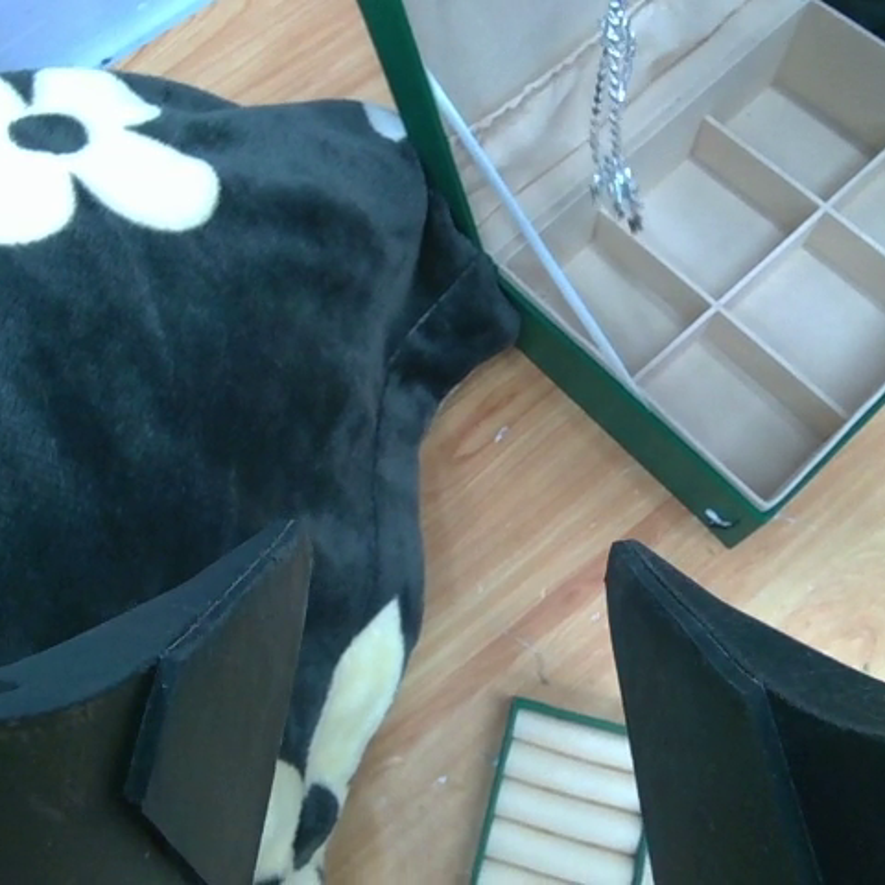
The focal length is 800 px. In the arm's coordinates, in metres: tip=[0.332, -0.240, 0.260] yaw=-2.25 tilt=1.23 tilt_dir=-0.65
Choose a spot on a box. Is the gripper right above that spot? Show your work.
Box: at (850, 203)
Going straight down, the gripper lands at: (510, 668)
Offset right in the image ≈ 0.188 m
Offset up in the image ≈ 0.245 m
Image right, in the arm's axes = (cos(yaw), sin(yaw)) = (cos(-2.25), sin(-2.25)) = (-0.628, -0.778)
Image up, in the arm's axes = (-sin(yaw), cos(yaw)) = (0.778, -0.628)
Move = offset right * image right + offset up * image up = 0.188 * (-0.628, -0.778) + 0.245 * (0.778, -0.628) = (0.073, -0.300) m
Target = tip + move = (0.332, -0.240) + (0.073, -0.300) = (0.405, -0.540) m
Length of the move = sqrt(0.073^2 + (-0.300)^2) = 0.309 m
Lined up (within 0.02 m)? 0.309 >= 0.02, so no
